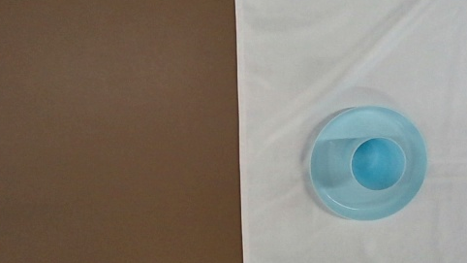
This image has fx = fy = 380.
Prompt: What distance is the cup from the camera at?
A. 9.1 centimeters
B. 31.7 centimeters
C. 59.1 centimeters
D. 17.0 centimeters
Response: C. 59.1 centimeters

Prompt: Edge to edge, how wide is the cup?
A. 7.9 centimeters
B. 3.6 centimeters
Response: A. 7.9 centimeters

